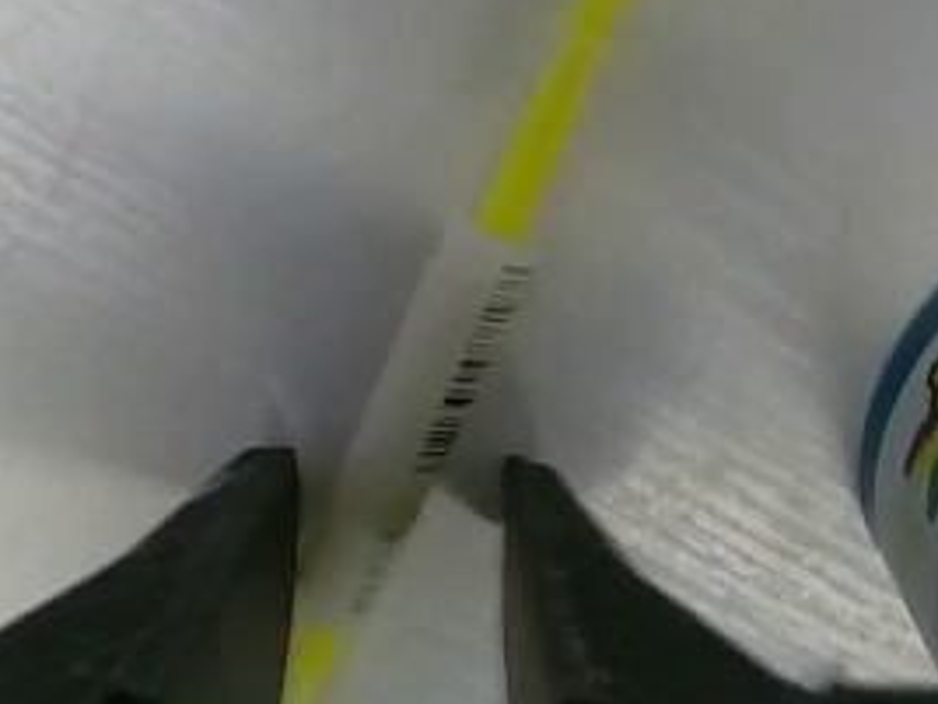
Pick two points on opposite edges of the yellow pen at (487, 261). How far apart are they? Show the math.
True size: about 1.0 cm
Opposite edges: (441, 240), (530, 280)
Apparent size = sqrt((530 - 441)^2 + (280 - 240)^2) = 98 px
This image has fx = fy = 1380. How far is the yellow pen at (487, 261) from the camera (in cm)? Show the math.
Distance = focal length * true size / apparent size = 1380 * 1.0 / 98 = 14.1 cm
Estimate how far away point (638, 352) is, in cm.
14.5
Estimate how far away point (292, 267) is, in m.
0.141
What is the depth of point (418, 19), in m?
0.131
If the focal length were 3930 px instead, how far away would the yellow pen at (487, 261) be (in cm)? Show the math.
Distance = focal length * true size / apparent size = 3930 * 1.0 / 98 = 40.1 cm
